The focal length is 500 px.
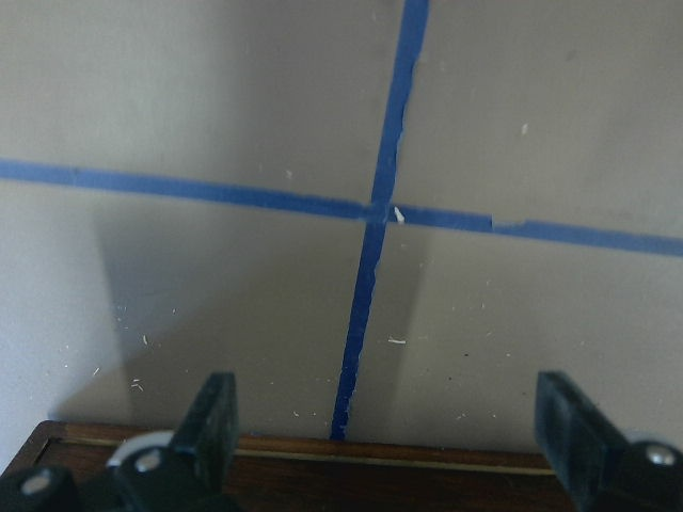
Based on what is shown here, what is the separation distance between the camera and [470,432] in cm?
31.3

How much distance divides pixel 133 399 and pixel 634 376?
0.970ft

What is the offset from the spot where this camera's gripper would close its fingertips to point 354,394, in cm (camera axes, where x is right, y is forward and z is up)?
(-0.9, 13.8, -4.5)

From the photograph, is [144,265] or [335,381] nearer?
[144,265]

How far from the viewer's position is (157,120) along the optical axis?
0.218 metres

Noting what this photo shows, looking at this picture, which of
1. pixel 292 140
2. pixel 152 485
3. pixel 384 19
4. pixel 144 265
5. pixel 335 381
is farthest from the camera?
pixel 335 381

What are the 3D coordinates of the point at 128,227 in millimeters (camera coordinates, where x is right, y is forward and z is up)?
(-108, 244, 13)

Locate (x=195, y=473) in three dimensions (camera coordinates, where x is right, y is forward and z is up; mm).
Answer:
(-32, 105, -46)

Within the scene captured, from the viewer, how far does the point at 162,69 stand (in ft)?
0.681

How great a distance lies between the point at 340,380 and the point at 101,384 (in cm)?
14.1

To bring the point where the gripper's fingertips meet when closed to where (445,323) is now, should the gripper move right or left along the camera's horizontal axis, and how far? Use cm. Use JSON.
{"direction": "right", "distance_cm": 4.0}

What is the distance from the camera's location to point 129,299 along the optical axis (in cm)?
26.5

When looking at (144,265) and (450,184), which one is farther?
(144,265)

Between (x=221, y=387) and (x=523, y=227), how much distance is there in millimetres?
168

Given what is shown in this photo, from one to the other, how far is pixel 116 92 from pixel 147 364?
153mm

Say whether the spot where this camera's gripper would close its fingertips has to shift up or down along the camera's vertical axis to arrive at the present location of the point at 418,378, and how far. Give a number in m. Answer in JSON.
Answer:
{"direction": "down", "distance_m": 0.033}

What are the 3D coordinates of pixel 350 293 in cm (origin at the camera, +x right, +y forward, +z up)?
(0.0, 26.2, -2.1)

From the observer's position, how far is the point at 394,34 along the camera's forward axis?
0.656 ft

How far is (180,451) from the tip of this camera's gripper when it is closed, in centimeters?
7.1

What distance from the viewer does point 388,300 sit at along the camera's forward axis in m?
0.264

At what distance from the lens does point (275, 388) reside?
296mm

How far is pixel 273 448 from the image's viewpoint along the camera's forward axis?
11.98 inches

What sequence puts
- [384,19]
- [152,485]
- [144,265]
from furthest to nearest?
[144,265], [384,19], [152,485]

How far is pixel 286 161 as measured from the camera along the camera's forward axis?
226mm

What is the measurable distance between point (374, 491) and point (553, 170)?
0.202 metres

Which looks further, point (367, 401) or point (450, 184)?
point (367, 401)

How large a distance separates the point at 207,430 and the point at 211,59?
0.152 m
